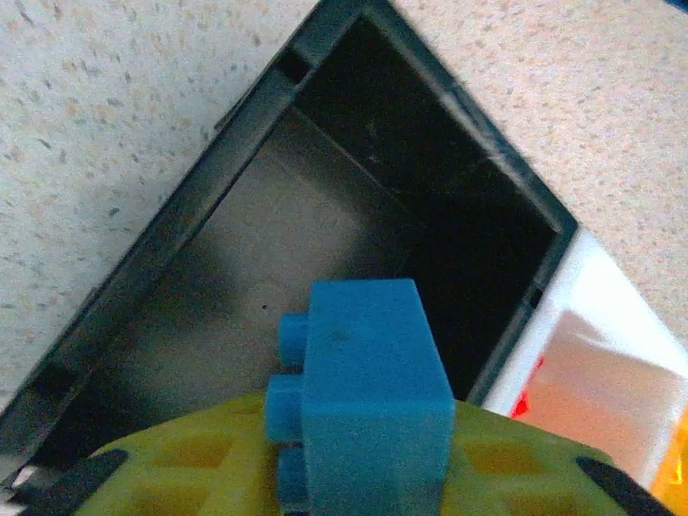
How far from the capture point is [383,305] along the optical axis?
0.077m

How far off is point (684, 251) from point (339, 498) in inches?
15.28

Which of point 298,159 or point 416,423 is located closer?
point 416,423

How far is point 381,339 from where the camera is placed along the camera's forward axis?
6.8cm

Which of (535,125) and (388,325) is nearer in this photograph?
(388,325)

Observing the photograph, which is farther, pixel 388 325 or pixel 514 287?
pixel 514 287

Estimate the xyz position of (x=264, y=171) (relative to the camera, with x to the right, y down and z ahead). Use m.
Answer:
(-0.033, -0.036, 0.177)

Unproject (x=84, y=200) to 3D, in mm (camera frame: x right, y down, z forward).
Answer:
(-95, -21, 152)

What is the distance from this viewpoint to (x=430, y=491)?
60mm

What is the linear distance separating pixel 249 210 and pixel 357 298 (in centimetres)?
10.9

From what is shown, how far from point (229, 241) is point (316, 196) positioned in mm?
43

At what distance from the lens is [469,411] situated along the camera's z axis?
0.256ft

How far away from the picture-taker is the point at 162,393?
0.552 ft

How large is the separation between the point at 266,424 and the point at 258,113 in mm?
70

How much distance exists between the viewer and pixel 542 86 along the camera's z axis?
247mm

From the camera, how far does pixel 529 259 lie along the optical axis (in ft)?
0.507

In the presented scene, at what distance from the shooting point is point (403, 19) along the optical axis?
11.5cm

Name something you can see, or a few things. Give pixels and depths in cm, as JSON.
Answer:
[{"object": "black container", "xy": [269, 215], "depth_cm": 17.9}, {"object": "blue lego", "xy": [366, 399], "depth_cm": 5.6}]
